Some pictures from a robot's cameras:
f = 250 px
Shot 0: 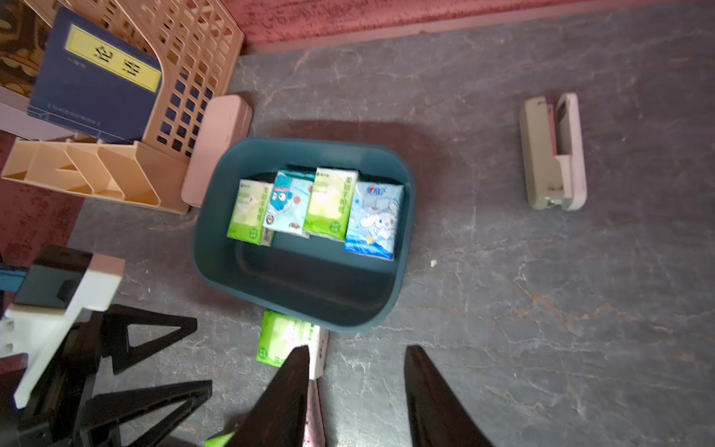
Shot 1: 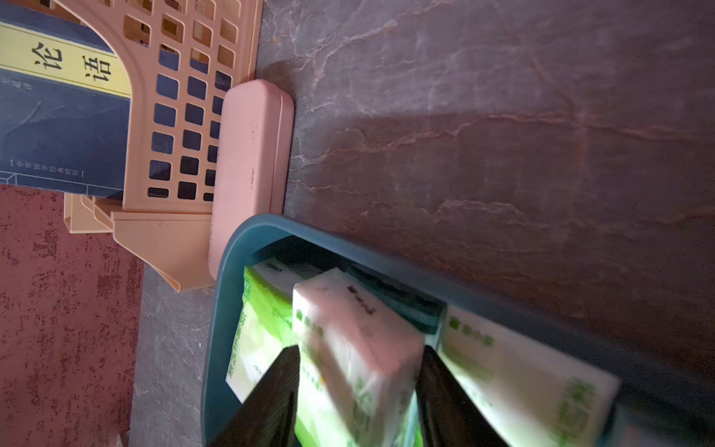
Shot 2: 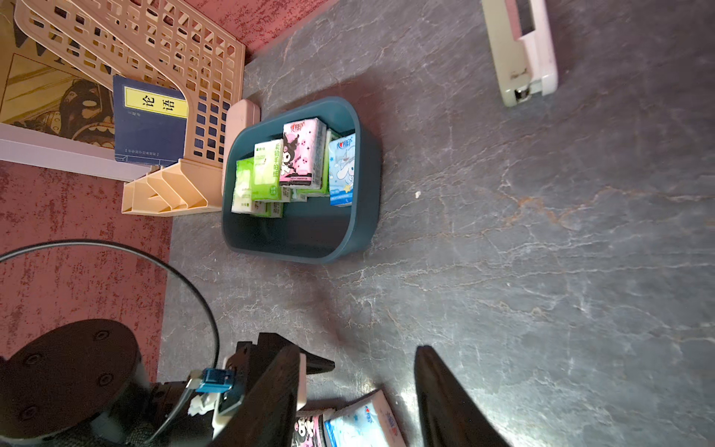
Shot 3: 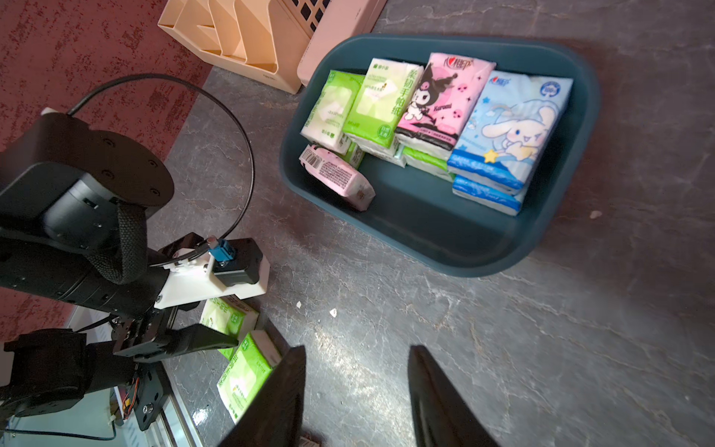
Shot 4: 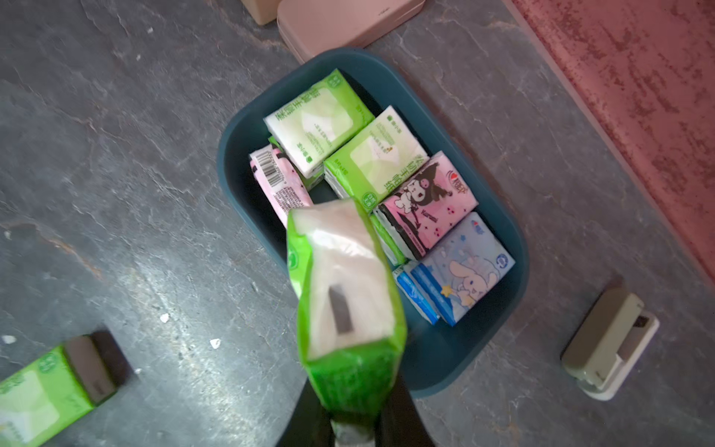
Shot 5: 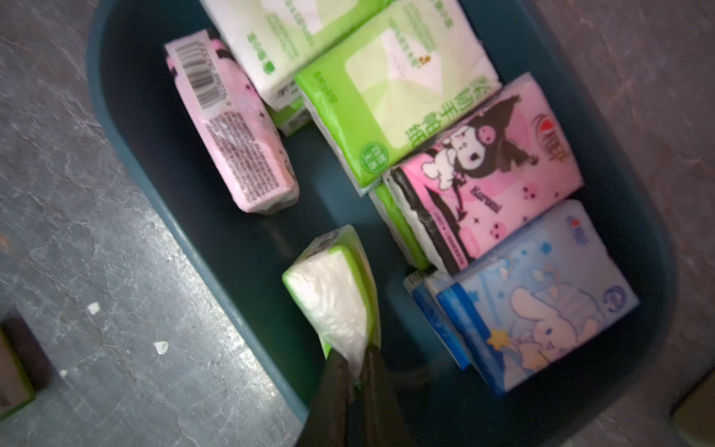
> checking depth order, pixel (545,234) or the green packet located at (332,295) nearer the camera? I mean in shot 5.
the green packet located at (332,295)
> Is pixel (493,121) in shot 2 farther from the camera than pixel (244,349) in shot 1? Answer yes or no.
yes
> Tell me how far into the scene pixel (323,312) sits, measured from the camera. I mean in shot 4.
60 mm
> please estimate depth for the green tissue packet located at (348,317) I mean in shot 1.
94 mm
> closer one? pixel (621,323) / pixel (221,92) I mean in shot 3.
pixel (621,323)
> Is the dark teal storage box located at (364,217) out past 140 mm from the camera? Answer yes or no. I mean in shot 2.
yes
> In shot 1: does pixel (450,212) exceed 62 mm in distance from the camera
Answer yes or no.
yes
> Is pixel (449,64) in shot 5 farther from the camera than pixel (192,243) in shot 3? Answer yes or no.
no
